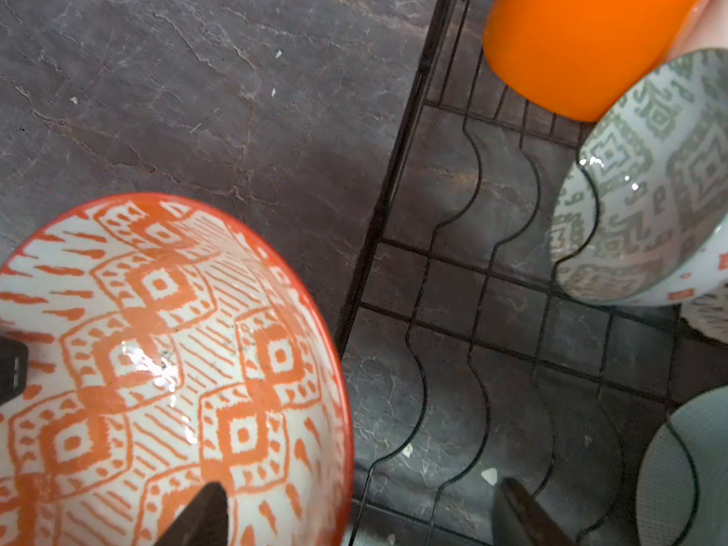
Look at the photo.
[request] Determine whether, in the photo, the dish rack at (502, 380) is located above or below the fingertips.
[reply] Above
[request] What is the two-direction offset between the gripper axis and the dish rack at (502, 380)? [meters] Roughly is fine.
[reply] Right: 0.09 m; down: 0.08 m
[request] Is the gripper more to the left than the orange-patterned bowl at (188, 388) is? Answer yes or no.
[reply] No
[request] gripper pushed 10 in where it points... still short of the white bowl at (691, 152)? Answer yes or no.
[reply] No
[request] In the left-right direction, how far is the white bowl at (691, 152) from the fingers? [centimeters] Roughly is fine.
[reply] Right: 18 cm
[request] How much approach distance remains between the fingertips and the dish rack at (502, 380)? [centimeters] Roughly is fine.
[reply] Approx. 13 cm
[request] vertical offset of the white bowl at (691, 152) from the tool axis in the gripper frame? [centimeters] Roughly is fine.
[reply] Up: 4 cm
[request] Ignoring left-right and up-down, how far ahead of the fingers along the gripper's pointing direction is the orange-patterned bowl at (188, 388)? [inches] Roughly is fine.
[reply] Approx. 2 in
